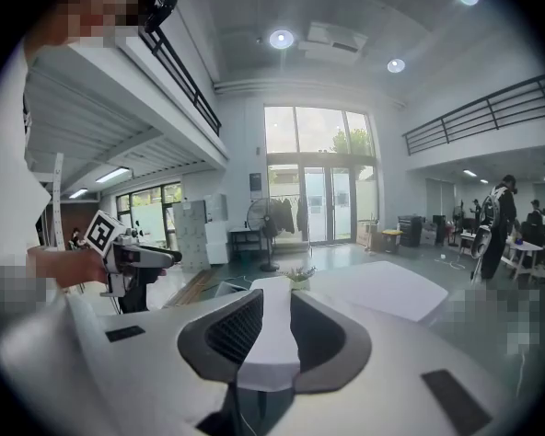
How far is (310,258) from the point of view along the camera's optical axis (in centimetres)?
336.9

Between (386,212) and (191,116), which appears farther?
(386,212)

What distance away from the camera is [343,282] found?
0.84 meters

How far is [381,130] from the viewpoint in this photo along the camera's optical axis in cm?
371.1

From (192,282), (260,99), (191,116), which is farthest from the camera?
(260,99)

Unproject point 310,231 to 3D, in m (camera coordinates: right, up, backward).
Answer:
(1.189, -0.418, -4.206)

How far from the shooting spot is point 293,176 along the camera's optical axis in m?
3.96

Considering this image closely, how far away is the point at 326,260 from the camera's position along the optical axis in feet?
10.39

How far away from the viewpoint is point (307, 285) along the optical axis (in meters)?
0.79

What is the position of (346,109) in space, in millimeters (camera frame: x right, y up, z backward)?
(2628, 3924, -3877)

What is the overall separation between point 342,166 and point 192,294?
204.37 inches

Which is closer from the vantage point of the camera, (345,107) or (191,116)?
(191,116)

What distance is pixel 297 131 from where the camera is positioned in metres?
3.87

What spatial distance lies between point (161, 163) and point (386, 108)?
7935 millimetres

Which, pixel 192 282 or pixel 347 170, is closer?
pixel 192 282

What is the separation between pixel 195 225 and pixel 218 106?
367.1 cm

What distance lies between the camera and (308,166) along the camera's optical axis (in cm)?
399.7

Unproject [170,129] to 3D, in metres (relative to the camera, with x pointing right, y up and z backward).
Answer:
(-1.363, 1.184, -1.437)

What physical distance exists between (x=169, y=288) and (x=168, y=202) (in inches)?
106.04

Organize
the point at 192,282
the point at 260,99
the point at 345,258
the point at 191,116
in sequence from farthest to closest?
the point at 260,99
the point at 345,258
the point at 192,282
the point at 191,116

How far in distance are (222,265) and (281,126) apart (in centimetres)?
434.9

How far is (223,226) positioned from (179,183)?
2.19 m

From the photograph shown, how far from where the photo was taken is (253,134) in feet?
11.89
